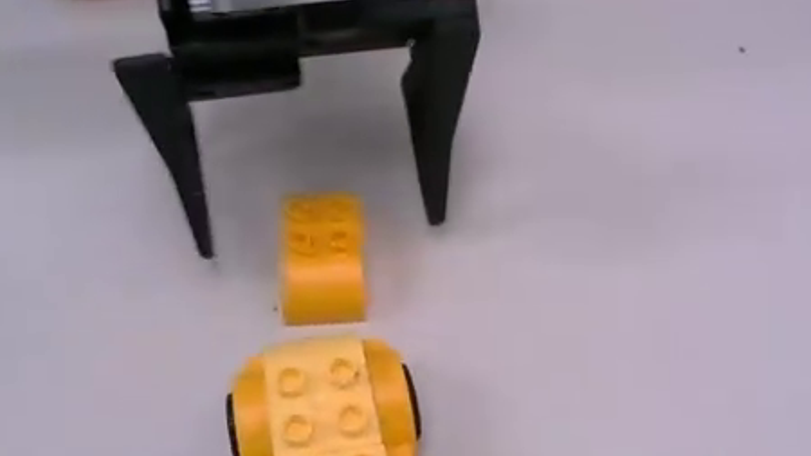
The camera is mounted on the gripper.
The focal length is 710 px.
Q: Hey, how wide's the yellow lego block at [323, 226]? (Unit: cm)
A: 3.1 cm
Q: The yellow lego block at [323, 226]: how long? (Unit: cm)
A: 5.3 cm
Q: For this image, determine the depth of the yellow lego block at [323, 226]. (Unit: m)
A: 0.279 m
